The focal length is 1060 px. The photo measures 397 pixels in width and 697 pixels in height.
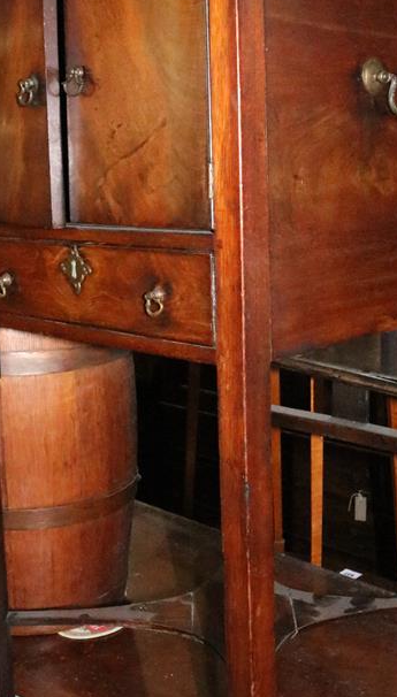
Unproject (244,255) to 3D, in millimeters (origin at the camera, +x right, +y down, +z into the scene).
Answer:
(47, -94, 1074)

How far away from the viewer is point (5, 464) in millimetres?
1872

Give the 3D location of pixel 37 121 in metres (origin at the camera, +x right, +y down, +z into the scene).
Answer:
(-0.20, -0.29, 1.34)

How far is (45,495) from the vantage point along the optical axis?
1893mm

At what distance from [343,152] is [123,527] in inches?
41.4

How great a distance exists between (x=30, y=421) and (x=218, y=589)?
0.46 meters

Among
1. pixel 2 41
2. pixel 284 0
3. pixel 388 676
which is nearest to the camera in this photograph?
pixel 284 0

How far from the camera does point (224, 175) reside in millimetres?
1075

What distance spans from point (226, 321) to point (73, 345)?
799 millimetres

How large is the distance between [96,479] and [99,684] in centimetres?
36

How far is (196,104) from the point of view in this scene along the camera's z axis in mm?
1117

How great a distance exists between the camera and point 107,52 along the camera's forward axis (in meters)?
1.24

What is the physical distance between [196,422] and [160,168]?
2.59 metres

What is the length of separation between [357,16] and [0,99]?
499 mm

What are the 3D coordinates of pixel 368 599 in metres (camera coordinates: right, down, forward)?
(0.25, 0.37, 1.54)

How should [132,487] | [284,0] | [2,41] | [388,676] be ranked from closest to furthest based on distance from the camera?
1. [284,0]
2. [2,41]
3. [388,676]
4. [132,487]

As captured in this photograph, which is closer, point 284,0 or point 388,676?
point 284,0

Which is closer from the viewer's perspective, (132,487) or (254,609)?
(254,609)

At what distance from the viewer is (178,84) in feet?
3.73

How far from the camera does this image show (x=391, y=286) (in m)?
1.28

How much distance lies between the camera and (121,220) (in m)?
1.25

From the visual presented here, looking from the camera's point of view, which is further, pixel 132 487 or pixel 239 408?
pixel 132 487

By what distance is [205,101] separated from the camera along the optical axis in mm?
1102
